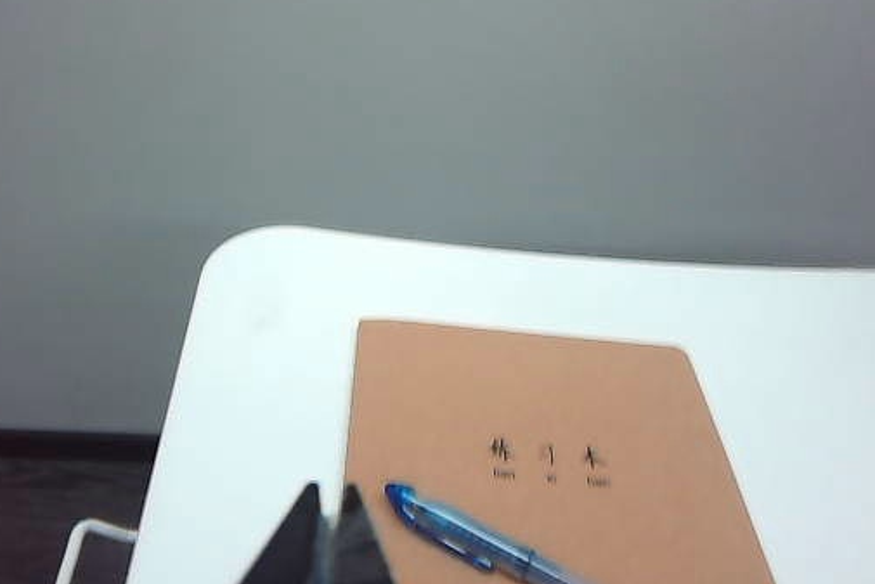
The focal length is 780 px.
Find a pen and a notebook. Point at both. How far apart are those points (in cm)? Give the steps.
Pen: pixel (472, 543), depth ≈ 31.5 cm
Notebook: pixel (581, 447), depth ≈ 36.8 cm
Gap in the image plane ≈ 5.9 cm
Depth gap = 36.8 - 31.5 = 5.3 cm
Straight-line distance = sqrt(gap in the image plane^2 + depth gap^2) = sqrt(5.9^2 + 5.3^2) = 7.9 cm
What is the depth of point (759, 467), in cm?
37.3
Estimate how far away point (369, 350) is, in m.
0.408
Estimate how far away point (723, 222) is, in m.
0.916
